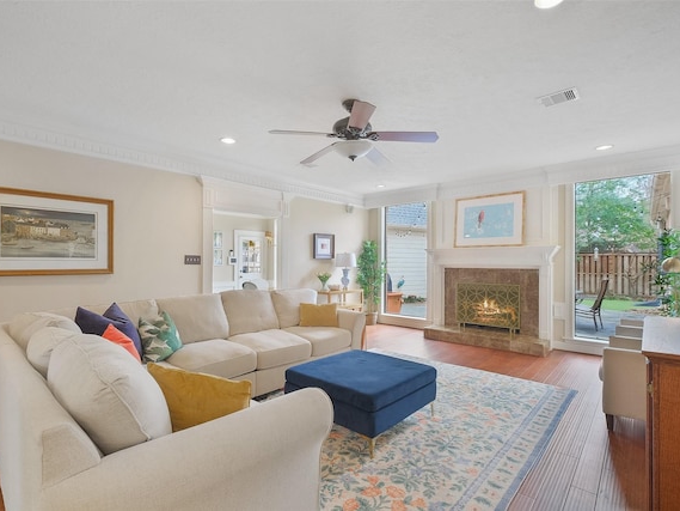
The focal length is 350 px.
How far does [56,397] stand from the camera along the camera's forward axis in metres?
1.10

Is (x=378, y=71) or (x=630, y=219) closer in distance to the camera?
(x=378, y=71)

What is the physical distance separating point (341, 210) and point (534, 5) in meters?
4.85

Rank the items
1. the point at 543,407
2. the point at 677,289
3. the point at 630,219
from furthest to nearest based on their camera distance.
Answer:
the point at 630,219 → the point at 677,289 → the point at 543,407

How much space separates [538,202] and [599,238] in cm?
87

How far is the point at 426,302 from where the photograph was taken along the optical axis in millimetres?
6177

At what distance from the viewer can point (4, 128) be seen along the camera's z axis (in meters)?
3.11

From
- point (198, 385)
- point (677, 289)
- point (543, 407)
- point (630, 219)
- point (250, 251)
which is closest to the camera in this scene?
point (198, 385)

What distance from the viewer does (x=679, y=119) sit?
3020 mm

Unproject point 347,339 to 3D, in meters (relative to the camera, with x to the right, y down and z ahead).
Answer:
(0.08, 0.92, 3.84)

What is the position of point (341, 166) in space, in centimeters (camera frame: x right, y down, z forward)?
(2, -119, 468)

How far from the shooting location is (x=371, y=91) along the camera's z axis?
101 inches

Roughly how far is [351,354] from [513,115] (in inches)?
97.7

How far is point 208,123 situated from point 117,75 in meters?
0.89

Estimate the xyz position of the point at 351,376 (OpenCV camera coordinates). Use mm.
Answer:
(86, 855, 2467)

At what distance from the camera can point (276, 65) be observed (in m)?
2.26

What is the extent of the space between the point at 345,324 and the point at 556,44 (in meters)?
3.06

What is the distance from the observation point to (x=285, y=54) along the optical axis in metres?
2.13

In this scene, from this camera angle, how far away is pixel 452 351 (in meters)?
4.73

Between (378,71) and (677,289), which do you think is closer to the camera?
(378,71)

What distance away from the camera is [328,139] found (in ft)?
11.9

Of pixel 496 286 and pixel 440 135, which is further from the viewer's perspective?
pixel 496 286

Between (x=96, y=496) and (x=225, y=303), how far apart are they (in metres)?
2.94
